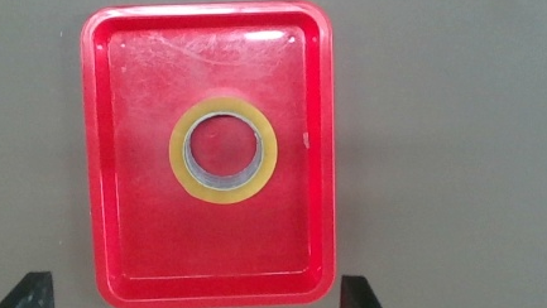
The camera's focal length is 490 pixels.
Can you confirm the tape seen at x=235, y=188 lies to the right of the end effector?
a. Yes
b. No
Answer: a
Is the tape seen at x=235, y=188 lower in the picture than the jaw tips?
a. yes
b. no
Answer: b
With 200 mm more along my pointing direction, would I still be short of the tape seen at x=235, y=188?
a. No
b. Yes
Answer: b
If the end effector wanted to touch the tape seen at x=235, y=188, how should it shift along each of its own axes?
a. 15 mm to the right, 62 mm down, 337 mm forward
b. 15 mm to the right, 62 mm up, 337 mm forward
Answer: a
